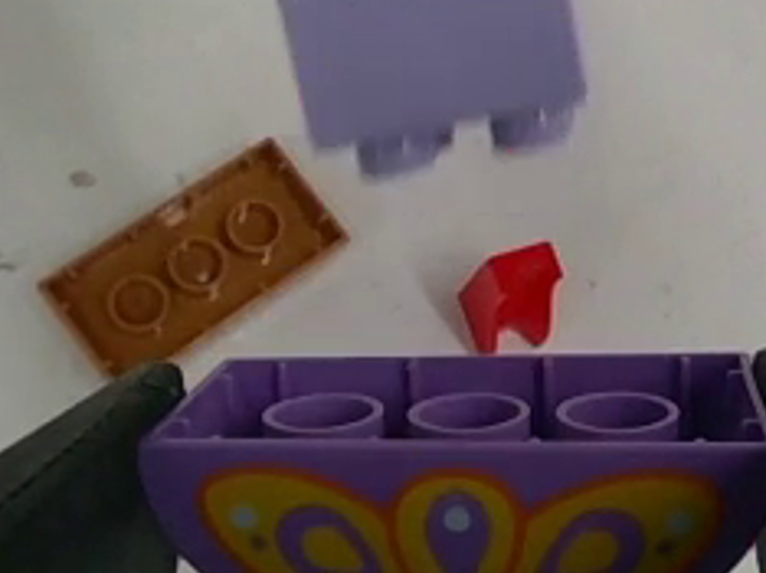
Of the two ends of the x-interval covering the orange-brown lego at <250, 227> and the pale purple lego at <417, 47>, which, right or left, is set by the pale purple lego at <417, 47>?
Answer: right
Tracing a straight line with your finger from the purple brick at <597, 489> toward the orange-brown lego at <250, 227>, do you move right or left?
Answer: left
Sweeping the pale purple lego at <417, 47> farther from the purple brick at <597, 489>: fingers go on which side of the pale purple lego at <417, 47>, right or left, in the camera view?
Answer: right
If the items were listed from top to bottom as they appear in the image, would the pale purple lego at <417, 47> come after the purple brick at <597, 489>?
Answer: no
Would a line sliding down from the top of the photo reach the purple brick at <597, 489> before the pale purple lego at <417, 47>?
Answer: no
